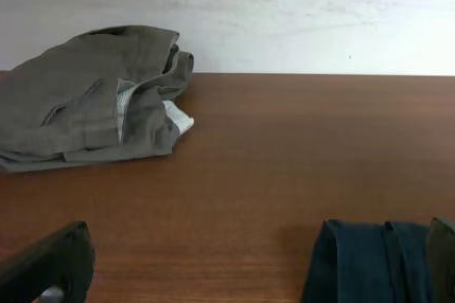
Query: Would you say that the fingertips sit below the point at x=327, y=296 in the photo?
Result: nope
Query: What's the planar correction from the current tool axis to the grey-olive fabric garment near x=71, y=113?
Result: left 0.22 metres, down 0.10 metres
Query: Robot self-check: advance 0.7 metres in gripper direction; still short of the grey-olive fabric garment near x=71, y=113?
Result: nope
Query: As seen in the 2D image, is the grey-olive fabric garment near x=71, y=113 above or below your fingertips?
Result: above
